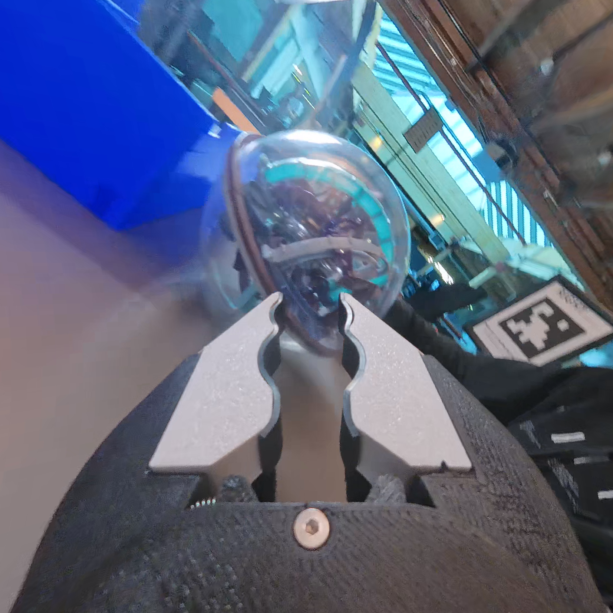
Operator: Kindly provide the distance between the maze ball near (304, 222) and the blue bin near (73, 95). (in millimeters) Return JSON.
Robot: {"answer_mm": 147}
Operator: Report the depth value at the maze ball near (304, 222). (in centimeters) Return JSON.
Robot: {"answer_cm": 16.4}
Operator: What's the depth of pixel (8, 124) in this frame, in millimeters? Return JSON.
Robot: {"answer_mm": 188}
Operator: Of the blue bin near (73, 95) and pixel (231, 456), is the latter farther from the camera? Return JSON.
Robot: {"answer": false}
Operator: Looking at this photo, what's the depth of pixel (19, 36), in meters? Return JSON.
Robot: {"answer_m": 0.167}
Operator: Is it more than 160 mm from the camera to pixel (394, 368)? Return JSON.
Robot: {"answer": false}
